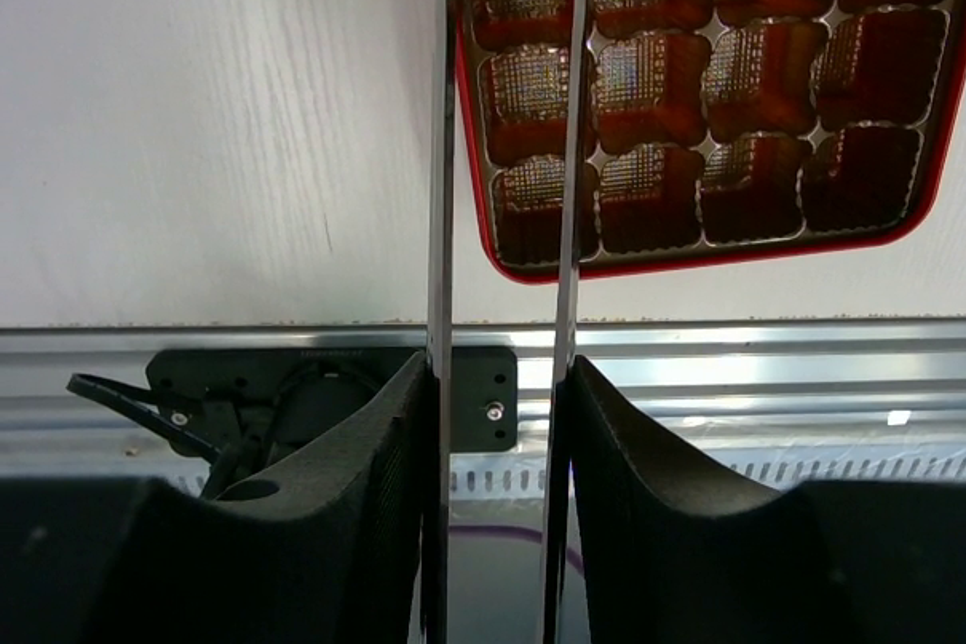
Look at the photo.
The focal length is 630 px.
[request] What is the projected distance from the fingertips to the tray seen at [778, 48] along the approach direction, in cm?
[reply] 15.3 centimeters
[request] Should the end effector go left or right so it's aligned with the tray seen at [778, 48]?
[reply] right
